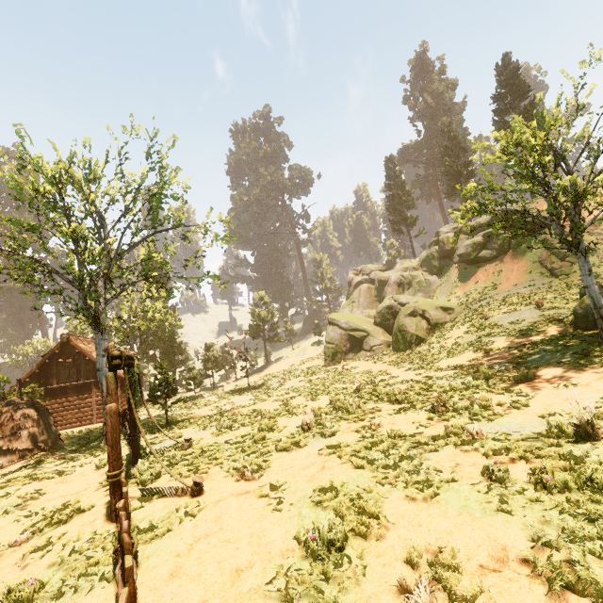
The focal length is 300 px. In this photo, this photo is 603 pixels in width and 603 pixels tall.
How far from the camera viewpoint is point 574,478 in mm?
4977

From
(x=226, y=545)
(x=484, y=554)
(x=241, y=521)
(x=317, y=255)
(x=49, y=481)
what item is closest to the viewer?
(x=484, y=554)

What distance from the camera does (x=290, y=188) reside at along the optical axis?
7244cm

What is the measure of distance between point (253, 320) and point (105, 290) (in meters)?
30.3

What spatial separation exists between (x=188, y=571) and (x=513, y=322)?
19329 millimetres

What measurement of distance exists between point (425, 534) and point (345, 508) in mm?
1462

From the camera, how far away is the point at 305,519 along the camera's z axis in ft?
18.2

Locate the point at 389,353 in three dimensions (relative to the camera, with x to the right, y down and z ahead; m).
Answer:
(7.46, 4.43, 25.53)

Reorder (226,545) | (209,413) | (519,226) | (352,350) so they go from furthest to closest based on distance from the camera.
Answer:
(352,350)
(209,413)
(519,226)
(226,545)

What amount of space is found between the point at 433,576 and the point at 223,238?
57.0ft

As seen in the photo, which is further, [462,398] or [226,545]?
[462,398]

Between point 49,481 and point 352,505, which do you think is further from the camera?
point 49,481

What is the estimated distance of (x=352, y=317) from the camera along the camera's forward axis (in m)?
31.9

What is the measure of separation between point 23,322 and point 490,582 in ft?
300

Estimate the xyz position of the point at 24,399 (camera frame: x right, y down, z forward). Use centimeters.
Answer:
(-1435, 506, 1564)

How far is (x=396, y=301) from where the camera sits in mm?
28625

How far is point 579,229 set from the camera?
10.9 meters

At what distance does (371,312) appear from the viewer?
3219 centimetres

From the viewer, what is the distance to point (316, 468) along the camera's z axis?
736 centimetres

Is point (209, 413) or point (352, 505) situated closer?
point (352, 505)

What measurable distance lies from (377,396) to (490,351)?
6877 millimetres

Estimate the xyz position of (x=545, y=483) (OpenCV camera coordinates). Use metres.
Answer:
(3.99, 2.98, 4.93)

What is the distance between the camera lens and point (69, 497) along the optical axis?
344 inches
